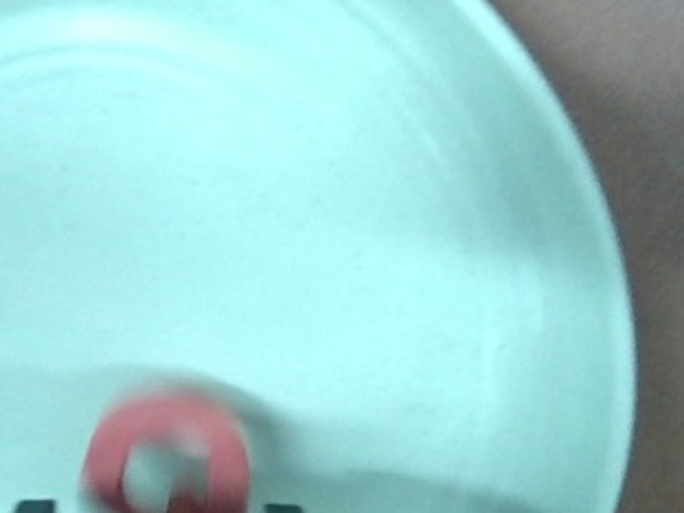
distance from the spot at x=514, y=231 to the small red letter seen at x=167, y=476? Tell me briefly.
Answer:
Looks like 9.0 cm.
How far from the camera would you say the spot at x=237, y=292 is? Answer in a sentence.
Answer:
The spot at x=237, y=292 sits about 16.9 cm away.
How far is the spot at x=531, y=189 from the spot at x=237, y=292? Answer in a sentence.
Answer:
The distance is about 6.0 cm.
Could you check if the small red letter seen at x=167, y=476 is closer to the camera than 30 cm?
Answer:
yes
